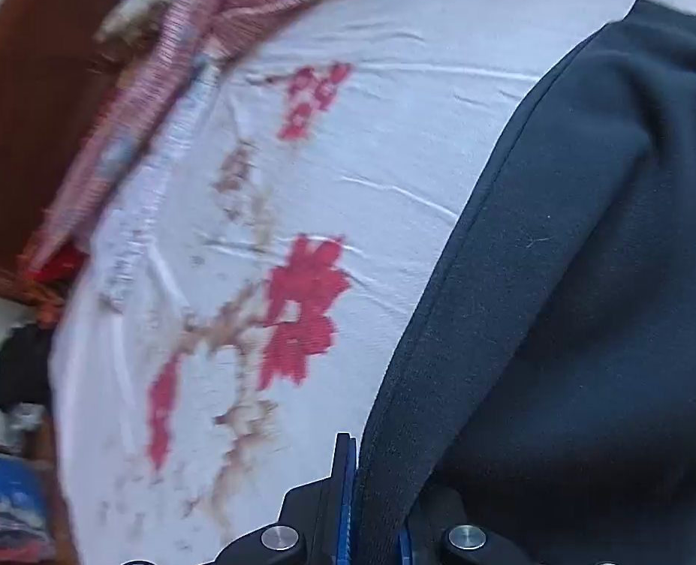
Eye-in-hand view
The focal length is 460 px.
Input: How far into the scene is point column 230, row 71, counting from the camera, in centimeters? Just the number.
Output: 66.1
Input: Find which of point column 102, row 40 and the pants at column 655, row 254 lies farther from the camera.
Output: point column 102, row 40
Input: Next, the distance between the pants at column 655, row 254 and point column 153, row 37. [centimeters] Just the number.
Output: 123.1
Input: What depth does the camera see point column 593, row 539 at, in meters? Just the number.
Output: 0.134
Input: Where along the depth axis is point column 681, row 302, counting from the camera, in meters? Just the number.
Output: 0.139
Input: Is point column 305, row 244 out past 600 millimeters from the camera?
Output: No
